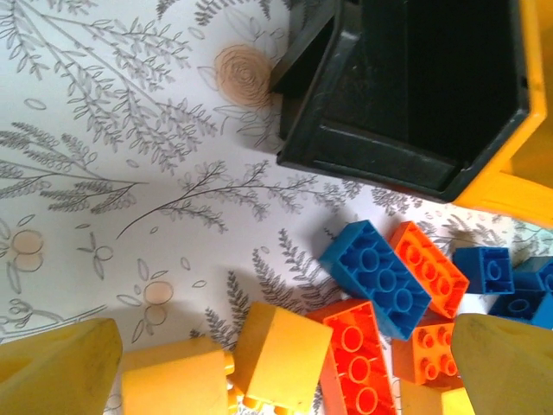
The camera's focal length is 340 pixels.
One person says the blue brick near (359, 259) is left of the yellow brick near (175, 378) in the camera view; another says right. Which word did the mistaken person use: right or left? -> left
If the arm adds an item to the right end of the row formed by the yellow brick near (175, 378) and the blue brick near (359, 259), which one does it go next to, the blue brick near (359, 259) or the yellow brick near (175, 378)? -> the blue brick
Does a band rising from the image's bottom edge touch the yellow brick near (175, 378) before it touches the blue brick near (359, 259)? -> yes
